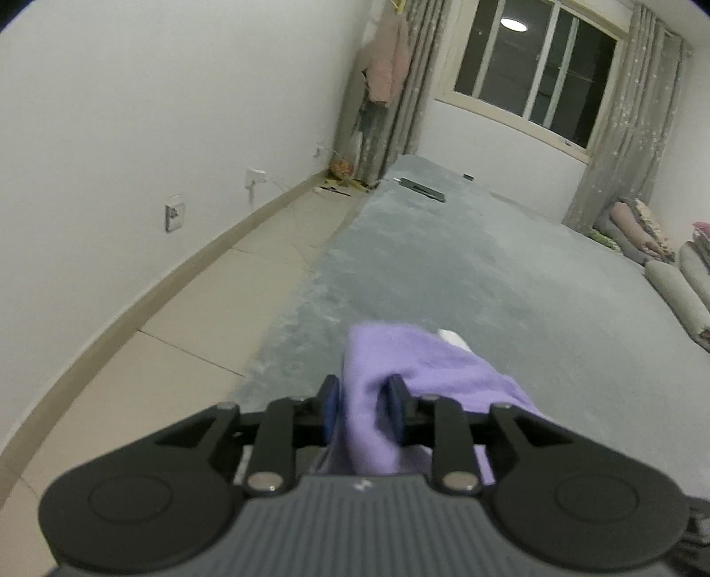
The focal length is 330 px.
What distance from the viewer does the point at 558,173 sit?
2304 mm

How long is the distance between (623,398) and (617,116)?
8.876ft

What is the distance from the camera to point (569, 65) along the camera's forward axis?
1.88 m

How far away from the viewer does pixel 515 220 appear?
46.11 inches

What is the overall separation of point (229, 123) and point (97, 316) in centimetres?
82.7

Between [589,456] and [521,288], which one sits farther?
[521,288]

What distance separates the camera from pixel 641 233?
172.0 cm

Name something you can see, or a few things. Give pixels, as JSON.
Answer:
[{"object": "purple garment", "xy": [426, 368]}]

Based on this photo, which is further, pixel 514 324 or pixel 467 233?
pixel 467 233

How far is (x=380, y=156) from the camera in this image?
2.38 m

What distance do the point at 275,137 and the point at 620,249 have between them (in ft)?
7.97

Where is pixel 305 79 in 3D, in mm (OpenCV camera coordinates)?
(-314, -1216, 1461)

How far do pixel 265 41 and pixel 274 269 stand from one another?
3.235ft

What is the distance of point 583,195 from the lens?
88.23 inches

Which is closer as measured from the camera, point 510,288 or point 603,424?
point 603,424

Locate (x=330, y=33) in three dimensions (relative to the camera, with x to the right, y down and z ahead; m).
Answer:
(-0.192, -1.605, 1.450)

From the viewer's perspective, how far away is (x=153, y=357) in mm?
843

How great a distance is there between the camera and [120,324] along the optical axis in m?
0.80
